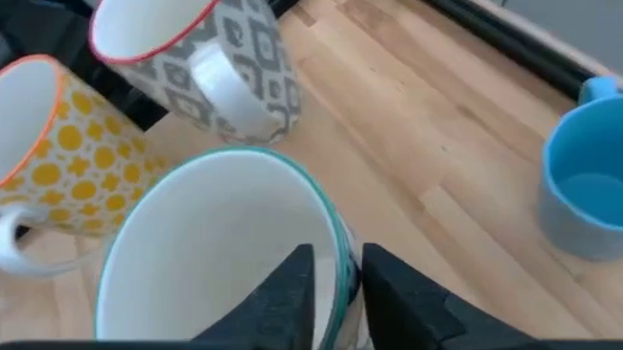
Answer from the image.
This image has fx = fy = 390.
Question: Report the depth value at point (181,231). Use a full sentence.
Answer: Judging by eye, point (181,231) is 138 mm from the camera.

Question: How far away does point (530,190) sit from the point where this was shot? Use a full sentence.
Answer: Seen from the camera, point (530,190) lies at a depth of 329 mm.

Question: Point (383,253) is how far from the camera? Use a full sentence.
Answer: The z-distance from the camera to point (383,253) is 100 mm.

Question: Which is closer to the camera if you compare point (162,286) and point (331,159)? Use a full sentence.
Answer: Of point (162,286) and point (331,159), the lower depth value goes to point (162,286).

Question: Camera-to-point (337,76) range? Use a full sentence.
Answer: Relative to the camera, point (337,76) sits at a depth of 459 mm.

